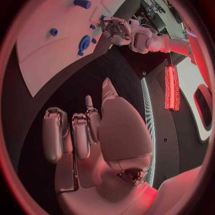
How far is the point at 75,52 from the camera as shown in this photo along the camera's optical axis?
199 millimetres

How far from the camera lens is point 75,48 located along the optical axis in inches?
7.12

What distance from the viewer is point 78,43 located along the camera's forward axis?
171 mm

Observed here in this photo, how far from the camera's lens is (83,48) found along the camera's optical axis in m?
0.20

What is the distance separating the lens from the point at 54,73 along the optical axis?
162 mm

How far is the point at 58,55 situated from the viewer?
0.13 meters

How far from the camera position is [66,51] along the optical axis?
0.490 feet

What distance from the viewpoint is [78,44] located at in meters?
0.18

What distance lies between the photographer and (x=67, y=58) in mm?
182

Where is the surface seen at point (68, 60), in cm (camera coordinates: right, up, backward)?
(-15.2, 15.5, -19.2)
